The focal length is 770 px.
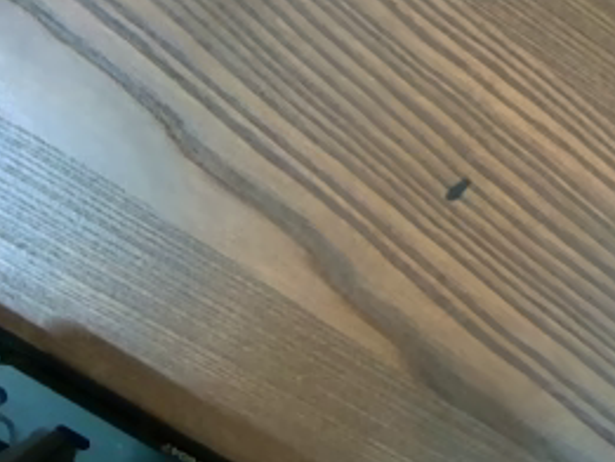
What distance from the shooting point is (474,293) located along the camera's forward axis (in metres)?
0.348

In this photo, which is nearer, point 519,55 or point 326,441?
point 519,55

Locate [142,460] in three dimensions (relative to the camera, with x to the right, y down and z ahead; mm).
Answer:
(-69, 100, 358)

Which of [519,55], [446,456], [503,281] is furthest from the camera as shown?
[446,456]

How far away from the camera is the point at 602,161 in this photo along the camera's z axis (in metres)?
0.325

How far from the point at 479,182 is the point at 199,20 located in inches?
5.42

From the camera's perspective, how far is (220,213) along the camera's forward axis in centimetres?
35.2

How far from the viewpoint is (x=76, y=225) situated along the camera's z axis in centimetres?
36.2

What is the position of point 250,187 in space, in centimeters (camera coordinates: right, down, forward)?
(-2.3, -1.9, 34.8)

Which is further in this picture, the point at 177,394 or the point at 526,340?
the point at 177,394

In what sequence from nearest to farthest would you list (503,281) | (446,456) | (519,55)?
(519,55) < (503,281) < (446,456)

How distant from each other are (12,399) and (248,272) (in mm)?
110

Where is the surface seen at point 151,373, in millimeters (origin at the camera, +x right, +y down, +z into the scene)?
(-68, 65, 376)

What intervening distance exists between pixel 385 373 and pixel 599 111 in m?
0.156

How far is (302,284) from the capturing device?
356 millimetres

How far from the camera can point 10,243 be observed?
1.205 ft

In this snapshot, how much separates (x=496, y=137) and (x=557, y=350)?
0.106 meters

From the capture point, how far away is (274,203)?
13.72 inches

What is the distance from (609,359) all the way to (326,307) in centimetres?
13.6

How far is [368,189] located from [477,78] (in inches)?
2.69

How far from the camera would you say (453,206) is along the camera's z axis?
0.339 metres

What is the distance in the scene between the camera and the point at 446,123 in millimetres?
330

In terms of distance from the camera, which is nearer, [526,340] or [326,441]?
[526,340]
